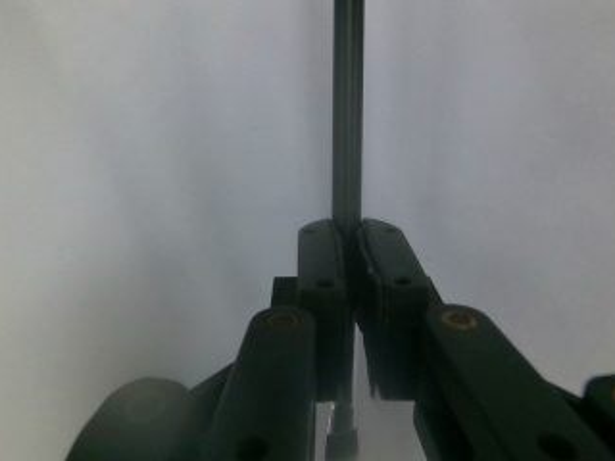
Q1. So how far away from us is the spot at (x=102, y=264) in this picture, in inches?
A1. 5.7in

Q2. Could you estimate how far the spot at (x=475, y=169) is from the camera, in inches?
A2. 5.2in

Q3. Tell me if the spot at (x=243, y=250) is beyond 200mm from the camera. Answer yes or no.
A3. no

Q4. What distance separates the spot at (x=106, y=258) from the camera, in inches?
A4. 5.7in

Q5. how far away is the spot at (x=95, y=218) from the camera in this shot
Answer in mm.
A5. 145mm

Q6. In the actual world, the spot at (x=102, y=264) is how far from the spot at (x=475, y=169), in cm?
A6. 12.9cm

